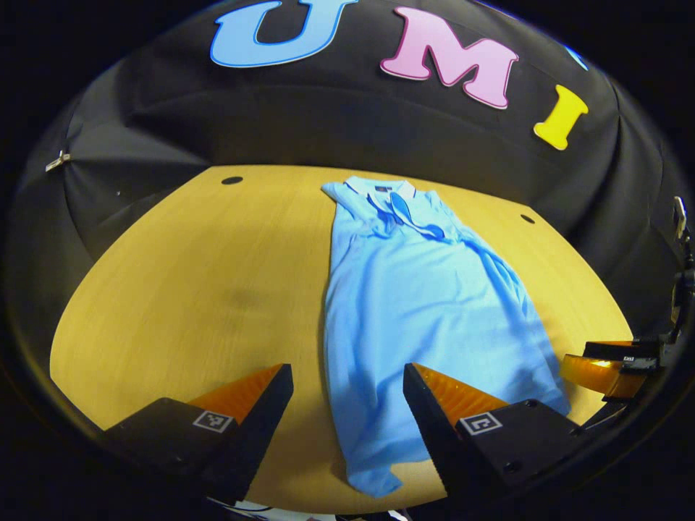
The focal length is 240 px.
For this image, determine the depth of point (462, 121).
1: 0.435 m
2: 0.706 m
1
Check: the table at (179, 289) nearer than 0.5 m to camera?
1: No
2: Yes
2
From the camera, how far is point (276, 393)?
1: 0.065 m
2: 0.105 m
2
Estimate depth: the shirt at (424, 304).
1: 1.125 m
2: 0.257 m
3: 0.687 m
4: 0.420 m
2
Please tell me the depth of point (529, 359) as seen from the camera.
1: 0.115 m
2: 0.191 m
2
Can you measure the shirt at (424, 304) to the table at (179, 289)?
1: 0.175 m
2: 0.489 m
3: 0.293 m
3
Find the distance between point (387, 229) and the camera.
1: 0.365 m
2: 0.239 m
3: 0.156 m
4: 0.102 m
1
